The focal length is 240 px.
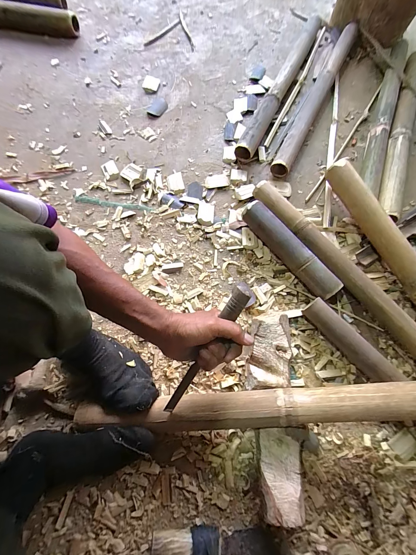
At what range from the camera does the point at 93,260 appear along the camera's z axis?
1.054 ft

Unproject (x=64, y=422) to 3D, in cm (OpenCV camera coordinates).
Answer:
(-27.5, 27.7, 46.8)

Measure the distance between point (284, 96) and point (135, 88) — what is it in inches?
17.80

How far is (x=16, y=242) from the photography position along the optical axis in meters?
0.132

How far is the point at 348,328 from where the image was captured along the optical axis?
1.538 ft

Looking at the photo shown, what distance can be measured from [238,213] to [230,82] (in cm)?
47.6

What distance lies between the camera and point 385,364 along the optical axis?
447mm

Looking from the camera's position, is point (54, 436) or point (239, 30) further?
point (239, 30)

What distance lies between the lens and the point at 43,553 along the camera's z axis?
405 mm

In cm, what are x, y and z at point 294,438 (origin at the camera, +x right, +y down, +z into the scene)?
(14.6, 27.3, 41.5)

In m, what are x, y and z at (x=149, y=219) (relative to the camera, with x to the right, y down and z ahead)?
(-0.144, -0.144, 0.602)

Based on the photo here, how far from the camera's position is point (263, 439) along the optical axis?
0.421m

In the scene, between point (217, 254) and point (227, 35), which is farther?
point (227, 35)

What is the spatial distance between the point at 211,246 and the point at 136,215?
0.200 meters

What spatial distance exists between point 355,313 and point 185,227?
43.3 centimetres

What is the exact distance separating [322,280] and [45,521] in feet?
2.173

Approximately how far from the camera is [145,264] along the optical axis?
56.6 cm

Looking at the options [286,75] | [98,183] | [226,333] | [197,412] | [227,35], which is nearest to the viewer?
[226,333]

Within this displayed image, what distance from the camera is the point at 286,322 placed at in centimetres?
47.6

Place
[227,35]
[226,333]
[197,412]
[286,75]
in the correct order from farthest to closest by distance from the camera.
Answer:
[227,35]
[286,75]
[197,412]
[226,333]

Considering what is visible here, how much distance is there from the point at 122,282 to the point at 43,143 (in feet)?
2.004

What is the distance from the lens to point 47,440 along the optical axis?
1.348 feet

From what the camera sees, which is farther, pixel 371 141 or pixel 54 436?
pixel 371 141
